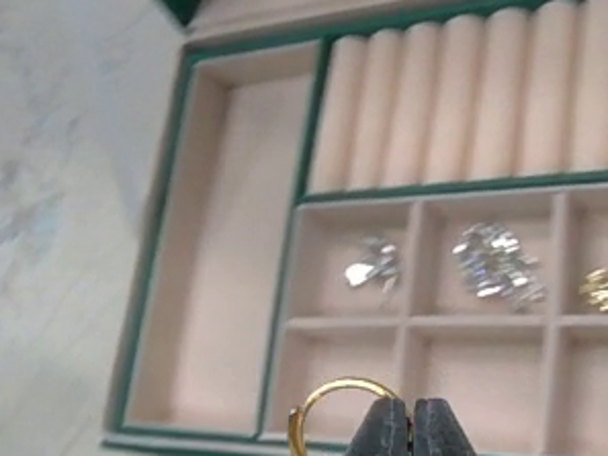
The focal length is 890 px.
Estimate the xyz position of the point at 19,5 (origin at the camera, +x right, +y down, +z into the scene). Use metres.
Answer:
(-0.169, -0.133, 0.580)

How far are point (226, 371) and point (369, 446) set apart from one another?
0.225m

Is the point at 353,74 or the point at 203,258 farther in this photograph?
the point at 203,258

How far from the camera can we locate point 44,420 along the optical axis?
44.6 centimetres

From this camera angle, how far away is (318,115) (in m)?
0.330

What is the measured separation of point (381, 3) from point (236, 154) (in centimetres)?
8.8

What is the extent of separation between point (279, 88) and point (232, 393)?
0.407 feet

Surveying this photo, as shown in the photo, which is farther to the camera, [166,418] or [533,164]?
[166,418]

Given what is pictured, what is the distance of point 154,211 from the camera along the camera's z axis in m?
0.356

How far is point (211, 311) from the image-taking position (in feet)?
1.146

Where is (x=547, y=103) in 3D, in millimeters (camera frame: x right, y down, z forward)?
(77, -39, 277)

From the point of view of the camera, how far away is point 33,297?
48.0 cm

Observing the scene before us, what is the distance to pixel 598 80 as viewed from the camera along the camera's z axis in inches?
10.59

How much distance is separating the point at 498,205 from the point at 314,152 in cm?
7.6

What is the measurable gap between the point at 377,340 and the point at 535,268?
0.191 feet

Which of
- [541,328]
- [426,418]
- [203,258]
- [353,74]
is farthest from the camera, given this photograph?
[203,258]

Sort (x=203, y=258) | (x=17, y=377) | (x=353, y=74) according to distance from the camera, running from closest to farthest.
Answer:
1. (x=353, y=74)
2. (x=203, y=258)
3. (x=17, y=377)

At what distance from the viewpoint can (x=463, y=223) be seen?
29.1 centimetres

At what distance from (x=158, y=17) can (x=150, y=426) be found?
25.4 cm

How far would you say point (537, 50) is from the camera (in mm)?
287

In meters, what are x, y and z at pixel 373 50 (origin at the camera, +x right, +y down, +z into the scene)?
(0.026, -0.063, 0.326)

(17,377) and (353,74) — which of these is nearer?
(353,74)

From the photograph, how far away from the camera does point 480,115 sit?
29.1cm
